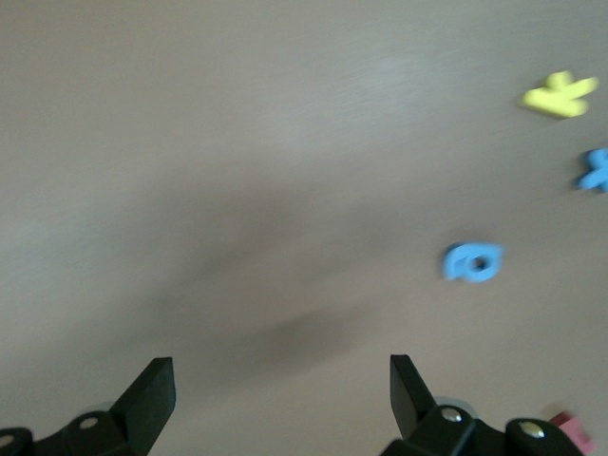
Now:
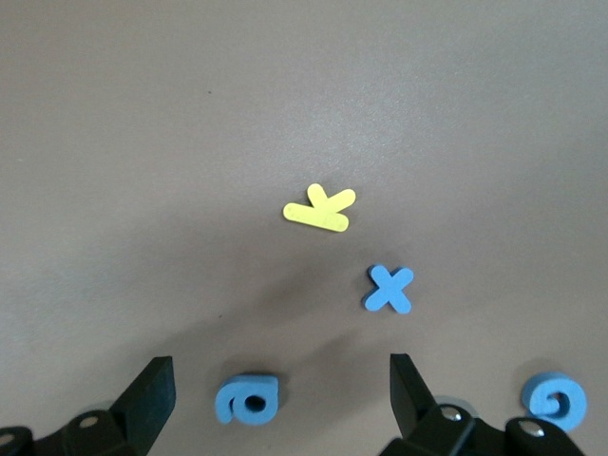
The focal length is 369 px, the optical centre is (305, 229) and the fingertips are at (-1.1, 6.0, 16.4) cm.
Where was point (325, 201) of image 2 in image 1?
[566, 88]
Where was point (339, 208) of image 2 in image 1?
[578, 95]
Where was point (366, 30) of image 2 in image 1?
out of view
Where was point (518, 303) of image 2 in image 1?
out of view
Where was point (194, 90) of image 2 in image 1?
out of view
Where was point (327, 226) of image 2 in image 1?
[561, 111]
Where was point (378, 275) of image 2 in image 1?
[599, 157]
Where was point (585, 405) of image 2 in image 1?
out of view
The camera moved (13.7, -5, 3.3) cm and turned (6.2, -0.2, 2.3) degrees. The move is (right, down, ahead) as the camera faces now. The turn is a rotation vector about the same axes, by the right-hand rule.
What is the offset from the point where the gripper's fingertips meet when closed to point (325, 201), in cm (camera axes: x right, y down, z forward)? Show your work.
In image 1: (566, 88)
Lens distortion: small
Without the rotation = (566, 88) rotated by (-6.2, 0.2, -2.3) degrees = (554, 122)
Disparity in x = 554 - 325 = 229 px
Pixels from centre = 554 - 305 = 249 px
Depth = (focal length * move right - pixels from centre * move ahead) / disparity = (369 * 13.7 - 249 * 3.3) / 229 = (5055.3 - 821.7) / 229 = 4233.6 / 229 = 18.5 cm
Right of the camera = (x - centre x) * depth / focal length = (325 - 305) * 18.5 / 369 = 1.0 cm
Down from the camera = (y - centre y) * depth / focal length = (201 - 229) * 18.5 / 369 = -1.4 cm
Offset = (right, down, depth) - fingertips = (1.0, -1.4, 18.5) - (-1.1, 6.0, 16.4) = (2.1, -7.4, 2.1) cm
Would the fingertips close on that exact spot? no
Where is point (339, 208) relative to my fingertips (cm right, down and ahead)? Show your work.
In image 1: (578, 95)
Lens distortion: small
Without the rotation = (578, 95) rotated by (-6.2, 0.2, -2.3) degrees = (566, 128)
Disparity in x = 566 - 339 = 227 px
Pixels from centre = 566 - 305 = 261 px
Depth = (focal length * move right - pixels from centre * move ahead) / disparity = (369 * 13.7 - 261 * 3.3) / 227 = (5055.3 - 861.3) / 227 = 4194 / 227 = 18.5 cm
Right of the camera = (x - centre x) * depth / focal length = (339 - 305) * 18.5 / 369 = 1.7 cm
Down from the camera = (y - centre y) * depth / focal length = (208 - 229) * 18.5 / 369 = -1.1 cm
Offset = (right, down, depth) - fingertips = (1.7, -1.1, 18.5) - (-1.1, 6.0, 16.4) = (2.8, -7.1, 2.1) cm
Would the fingertips close on that exact spot? no
